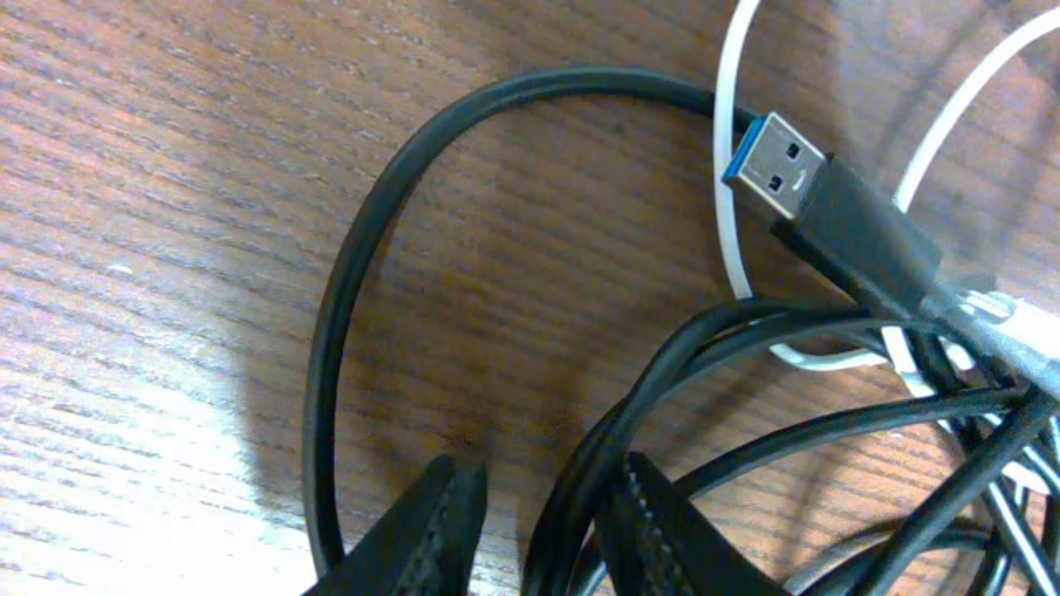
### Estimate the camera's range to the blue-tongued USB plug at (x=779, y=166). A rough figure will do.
About 0.09 meters.

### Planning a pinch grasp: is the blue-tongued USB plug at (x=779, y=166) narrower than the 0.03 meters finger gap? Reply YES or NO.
YES.

